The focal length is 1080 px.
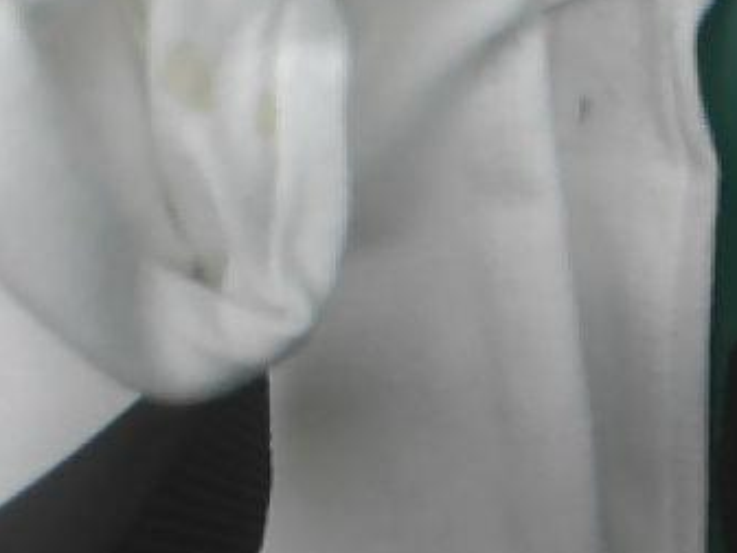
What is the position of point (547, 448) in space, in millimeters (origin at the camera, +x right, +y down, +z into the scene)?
(23, 22, 140)

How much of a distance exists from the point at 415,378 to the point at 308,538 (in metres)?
0.030

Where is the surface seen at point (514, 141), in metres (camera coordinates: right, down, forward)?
(0.018, -0.016, 0.130)

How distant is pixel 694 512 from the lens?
146mm

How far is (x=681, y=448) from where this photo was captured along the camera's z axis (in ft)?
0.473

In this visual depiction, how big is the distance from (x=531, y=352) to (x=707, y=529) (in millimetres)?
35

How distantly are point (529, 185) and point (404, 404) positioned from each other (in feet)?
0.114

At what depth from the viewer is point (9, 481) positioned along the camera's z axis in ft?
0.551

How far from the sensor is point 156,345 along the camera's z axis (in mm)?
102

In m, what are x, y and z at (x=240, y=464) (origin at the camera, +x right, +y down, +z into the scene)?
(-0.012, 0.018, 0.114)

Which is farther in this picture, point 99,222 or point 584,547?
point 584,547

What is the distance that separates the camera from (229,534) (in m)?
0.112

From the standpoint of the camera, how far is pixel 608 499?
0.148 metres

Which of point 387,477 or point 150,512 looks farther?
point 387,477

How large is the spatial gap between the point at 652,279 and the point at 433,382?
3.2 centimetres

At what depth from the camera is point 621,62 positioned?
0.133 metres

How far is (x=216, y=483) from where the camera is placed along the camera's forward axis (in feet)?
0.350

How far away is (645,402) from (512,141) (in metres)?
0.041

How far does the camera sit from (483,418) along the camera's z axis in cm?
14.2

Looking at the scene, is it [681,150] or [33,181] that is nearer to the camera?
[33,181]
